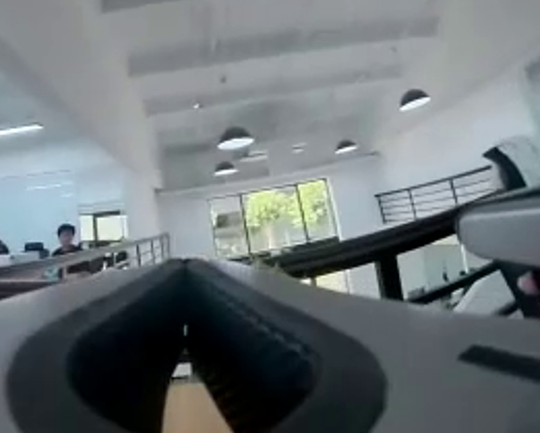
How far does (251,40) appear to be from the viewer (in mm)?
4198

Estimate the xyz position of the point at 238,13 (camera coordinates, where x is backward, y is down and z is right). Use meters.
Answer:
(-3.483, -2.584, -0.285)

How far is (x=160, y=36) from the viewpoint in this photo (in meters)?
3.520

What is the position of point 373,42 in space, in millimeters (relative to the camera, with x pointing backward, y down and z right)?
(-4693, -2681, 1849)

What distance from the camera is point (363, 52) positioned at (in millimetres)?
5067

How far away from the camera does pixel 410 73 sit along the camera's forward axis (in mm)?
6094

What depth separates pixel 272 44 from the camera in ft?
14.128

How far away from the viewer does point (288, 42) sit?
14.300 feet

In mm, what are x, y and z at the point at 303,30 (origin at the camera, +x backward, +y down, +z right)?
(-4253, -2727, 638)

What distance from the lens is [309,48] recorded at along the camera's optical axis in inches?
175.26

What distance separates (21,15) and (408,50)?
6.237m

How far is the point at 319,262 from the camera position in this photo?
98.6 cm

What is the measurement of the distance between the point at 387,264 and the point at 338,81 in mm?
5491

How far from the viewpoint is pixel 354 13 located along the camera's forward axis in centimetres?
410.5
